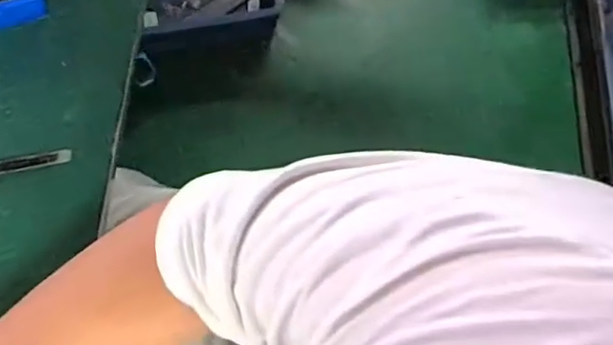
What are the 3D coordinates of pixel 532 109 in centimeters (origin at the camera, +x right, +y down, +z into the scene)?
(47.9, -14.1, 134.1)

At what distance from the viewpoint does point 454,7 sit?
4.504ft

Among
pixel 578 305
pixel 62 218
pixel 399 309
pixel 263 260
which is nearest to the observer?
pixel 578 305

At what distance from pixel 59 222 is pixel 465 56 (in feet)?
3.582

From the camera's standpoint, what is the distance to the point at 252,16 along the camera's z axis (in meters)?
1.340

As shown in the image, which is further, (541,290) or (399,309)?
(399,309)

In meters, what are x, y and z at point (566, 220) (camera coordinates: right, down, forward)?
(0.088, 0.015, 0.221)

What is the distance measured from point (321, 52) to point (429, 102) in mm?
268

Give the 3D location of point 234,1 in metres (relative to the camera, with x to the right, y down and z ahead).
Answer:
(-0.170, -0.401, 1.338)

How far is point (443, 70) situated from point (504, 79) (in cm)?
12.9

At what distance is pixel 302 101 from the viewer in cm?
137.0

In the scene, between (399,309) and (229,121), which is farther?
(229,121)

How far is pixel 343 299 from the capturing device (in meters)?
0.263

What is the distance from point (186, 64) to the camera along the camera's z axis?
1.340 metres

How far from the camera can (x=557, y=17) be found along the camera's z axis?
1.304m

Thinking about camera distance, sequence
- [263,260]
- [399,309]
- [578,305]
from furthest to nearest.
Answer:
[263,260] > [399,309] > [578,305]

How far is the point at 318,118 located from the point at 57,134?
0.918 metres

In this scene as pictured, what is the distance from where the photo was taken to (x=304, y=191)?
0.326 m

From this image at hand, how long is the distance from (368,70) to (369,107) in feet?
0.293

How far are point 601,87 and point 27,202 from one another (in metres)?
1.180

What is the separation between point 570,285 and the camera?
0.198 metres

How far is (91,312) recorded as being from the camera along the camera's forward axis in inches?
18.49

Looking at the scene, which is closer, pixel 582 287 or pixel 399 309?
pixel 582 287
